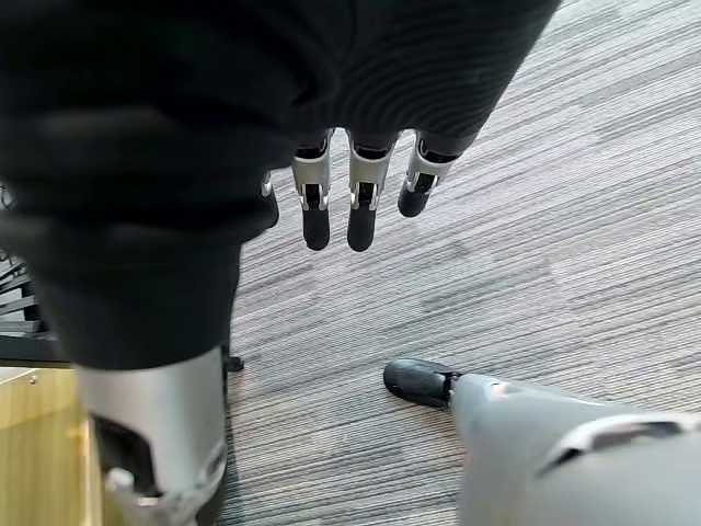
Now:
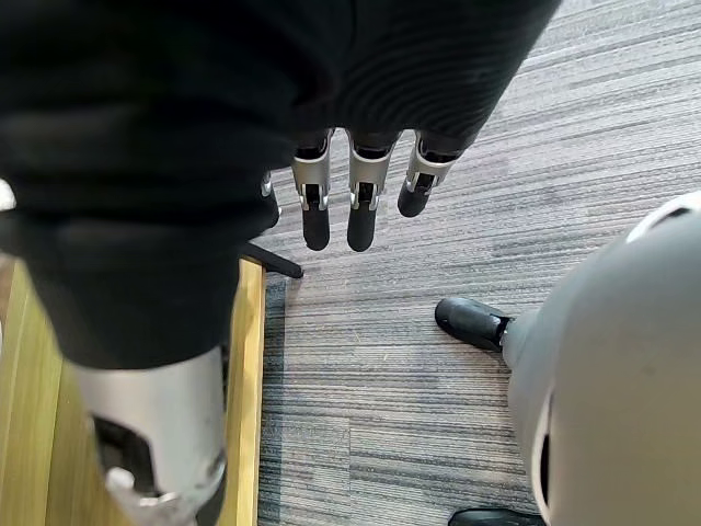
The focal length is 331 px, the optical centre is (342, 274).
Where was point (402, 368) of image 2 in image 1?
[364, 446]
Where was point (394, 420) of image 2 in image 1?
[368, 507]
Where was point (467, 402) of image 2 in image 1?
[436, 468]
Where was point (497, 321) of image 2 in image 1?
[442, 378]
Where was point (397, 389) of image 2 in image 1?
[363, 471]
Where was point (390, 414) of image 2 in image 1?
[362, 502]
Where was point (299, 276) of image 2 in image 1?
[240, 369]
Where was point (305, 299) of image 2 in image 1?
[250, 392]
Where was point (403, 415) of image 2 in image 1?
[376, 500]
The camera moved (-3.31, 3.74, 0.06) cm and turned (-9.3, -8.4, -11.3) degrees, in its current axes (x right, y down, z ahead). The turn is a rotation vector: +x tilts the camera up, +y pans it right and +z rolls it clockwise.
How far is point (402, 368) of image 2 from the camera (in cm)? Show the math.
Same point in image 1: (364, 446)
Lens distortion: small
Without the rotation = (364, 446) rotated by (9.3, 8.4, 11.3) degrees = (383, 390)
Parallax in y = 390 - 368 = 22 px
Pixels from centre = 390 - 274 = 116 px
Depth = (focal length * move down - pixels from centre * move ahead) / parallax = (331 * 3.74 - 116 * 0.06) / 22 = (1237.94 - 6.96) / 22 = 1230.98 / 22 = 56.0 cm
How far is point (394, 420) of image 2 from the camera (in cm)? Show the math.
Same point in image 1: (368, 507)
Lens distortion: small
Without the rotation = (368, 507) rotated by (9.3, 8.4, 11.3) degrees = (375, 442)
Parallax in y = 442 - 420 = 22 px
Pixels from centre = 442 - 274 = 168 px
Depth = (focal length * move down - pixels from centre * move ahead) / parallax = (331 * 3.74 - 168 * 0.06) / 22 = (1237.94 - 10.08) / 22 = 1227.86 / 22 = 55.8 cm
